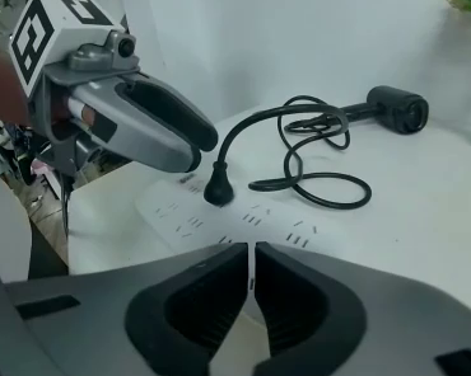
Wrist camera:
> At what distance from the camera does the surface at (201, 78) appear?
That's 0.74 metres.
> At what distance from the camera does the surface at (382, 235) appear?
That's 0.15 metres.
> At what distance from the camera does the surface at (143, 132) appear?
That's 0.12 metres.
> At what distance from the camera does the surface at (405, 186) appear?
That's 0.18 metres.
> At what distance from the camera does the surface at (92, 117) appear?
That's 0.11 metres.
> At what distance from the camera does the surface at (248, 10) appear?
That's 0.45 metres.
